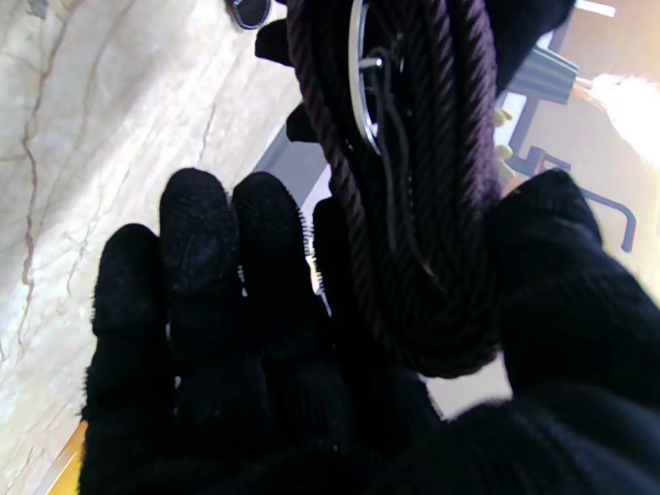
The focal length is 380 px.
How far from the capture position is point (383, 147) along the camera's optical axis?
9.6 cm

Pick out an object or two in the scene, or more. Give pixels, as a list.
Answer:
- metal buckle (362,104)

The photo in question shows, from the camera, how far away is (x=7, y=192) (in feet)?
0.571

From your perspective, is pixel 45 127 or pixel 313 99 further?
pixel 45 127

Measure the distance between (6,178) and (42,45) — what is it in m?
0.065

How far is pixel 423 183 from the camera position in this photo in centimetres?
9.3

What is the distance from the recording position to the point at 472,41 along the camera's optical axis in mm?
87

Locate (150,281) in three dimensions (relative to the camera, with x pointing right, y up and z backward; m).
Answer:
(-0.047, -0.009, -0.095)

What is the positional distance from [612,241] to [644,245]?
36 millimetres

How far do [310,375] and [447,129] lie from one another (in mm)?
69

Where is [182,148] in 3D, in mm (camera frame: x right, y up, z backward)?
(-126, 84, -312)

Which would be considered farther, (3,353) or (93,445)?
(3,353)

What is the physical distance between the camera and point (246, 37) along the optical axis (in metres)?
0.321

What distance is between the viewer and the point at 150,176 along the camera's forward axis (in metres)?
0.287

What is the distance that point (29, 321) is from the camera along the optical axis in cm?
23.3

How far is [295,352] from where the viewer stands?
9.8 centimetres

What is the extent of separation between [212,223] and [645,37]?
31.85 inches

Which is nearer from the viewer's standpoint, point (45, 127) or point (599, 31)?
point (45, 127)
